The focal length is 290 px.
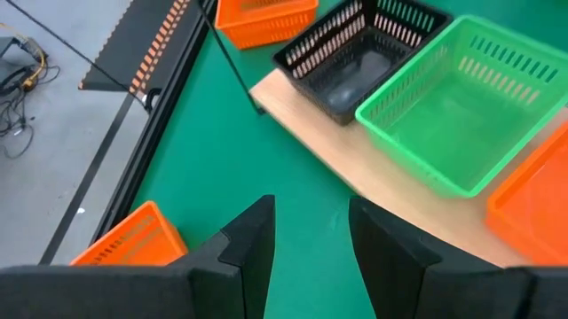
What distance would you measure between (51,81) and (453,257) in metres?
2.932

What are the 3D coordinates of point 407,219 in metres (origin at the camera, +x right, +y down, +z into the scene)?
(0.114, 0.053, 0.269)

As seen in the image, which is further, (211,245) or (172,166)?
(172,166)

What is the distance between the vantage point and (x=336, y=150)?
314 mm

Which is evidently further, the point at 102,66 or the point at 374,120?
the point at 102,66

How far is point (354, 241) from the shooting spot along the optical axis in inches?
3.93

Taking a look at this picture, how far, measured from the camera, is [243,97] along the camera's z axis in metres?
0.436

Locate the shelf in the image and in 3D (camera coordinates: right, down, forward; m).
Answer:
[373,177], at (0.089, 0.015, 0.293)

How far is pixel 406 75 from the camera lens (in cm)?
26.9

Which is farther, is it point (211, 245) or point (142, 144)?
point (142, 144)

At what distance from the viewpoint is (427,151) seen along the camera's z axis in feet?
0.937

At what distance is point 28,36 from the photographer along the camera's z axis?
2553mm

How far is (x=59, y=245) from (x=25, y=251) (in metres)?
0.231

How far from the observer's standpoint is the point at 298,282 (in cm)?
30.9

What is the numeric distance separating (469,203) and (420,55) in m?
0.145

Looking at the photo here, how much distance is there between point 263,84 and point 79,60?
255.8 centimetres

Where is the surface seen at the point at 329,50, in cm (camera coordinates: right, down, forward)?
(5.4, -13.9, 35.5)

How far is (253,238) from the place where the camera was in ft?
0.235
